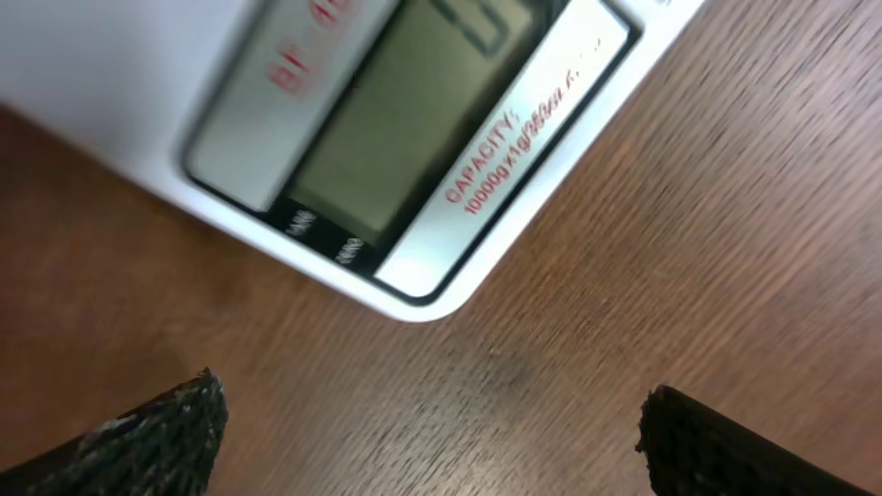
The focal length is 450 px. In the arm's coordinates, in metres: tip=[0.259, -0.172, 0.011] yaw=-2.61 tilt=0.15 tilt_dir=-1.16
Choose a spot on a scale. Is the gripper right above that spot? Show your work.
Scale: at (365, 130)
Spot straight below the gripper: (437, 352)
Offset right in the picture ≈ -0.014 m
Offset up in the picture ≈ 0.057 m
Picture right, in the arm's axes = (cos(yaw), sin(yaw)) = (cos(-2.61), sin(-2.61)) = (-0.862, -0.507)
Picture up, in the arm's axes = (-sin(yaw), cos(yaw)) = (0.507, -0.862)
Move = offset right × picture right + offset up × picture up = -0.014 × (-0.862, -0.507) + 0.057 × (0.507, -0.862) = (0.041, -0.042) m
Target = tip + move = (0.259, -0.172) + (0.041, -0.042) = (0.300, -0.214) m
Length of the move = √(0.041² + (-0.042)²) = 0.059 m
Lined up (within 0.02 m)? 0.059 ≥ 0.02, so no
